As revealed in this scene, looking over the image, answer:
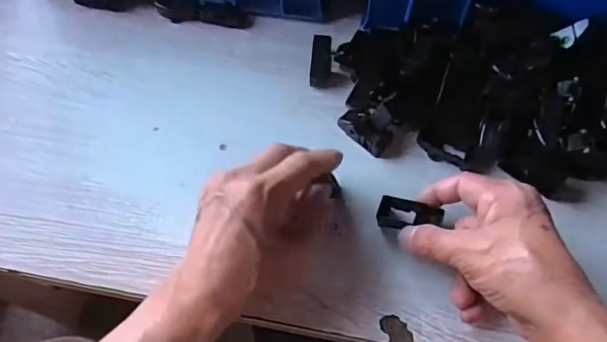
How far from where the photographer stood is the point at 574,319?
25.9 cm

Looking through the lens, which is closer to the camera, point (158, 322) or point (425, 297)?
point (158, 322)

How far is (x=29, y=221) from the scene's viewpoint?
386 mm

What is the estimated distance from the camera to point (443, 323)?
343 mm

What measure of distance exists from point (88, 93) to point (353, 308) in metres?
0.312

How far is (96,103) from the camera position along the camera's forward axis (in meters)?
0.436

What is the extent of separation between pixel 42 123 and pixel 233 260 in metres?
0.255

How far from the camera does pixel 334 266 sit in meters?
0.361

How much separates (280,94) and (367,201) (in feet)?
0.441

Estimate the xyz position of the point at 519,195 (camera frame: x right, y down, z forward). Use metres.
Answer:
(0.143, 0.016, 0.308)

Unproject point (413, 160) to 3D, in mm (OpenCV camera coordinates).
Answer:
(95, -9, 404)

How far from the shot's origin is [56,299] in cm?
115.4

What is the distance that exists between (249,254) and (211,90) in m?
0.199

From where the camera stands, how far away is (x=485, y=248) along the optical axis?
0.973 ft

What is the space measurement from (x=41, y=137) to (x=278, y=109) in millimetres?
216

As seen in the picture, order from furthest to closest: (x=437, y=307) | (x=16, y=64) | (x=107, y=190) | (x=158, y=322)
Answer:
1. (x=16, y=64)
2. (x=107, y=190)
3. (x=437, y=307)
4. (x=158, y=322)

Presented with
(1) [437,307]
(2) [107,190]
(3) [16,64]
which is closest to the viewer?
(1) [437,307]

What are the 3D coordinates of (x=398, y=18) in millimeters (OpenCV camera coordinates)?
(86, -138, 423)

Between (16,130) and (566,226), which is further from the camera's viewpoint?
(16,130)

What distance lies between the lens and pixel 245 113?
433mm

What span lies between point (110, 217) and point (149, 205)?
1.31 inches

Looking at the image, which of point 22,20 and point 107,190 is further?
point 22,20

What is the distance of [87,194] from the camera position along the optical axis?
400 millimetres
